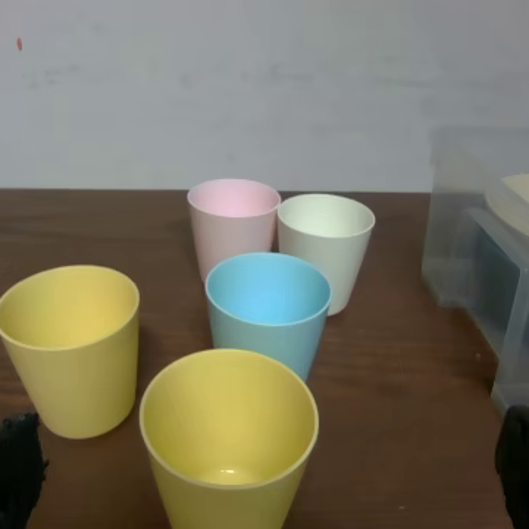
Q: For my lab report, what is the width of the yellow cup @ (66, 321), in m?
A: 0.066 m.
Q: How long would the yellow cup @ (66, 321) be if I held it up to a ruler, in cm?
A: 10.0 cm.
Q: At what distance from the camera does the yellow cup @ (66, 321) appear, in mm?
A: 294 mm.
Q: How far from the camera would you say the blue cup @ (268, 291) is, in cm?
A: 32.2 cm.
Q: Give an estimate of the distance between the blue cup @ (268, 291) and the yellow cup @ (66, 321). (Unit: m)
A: 0.129 m.
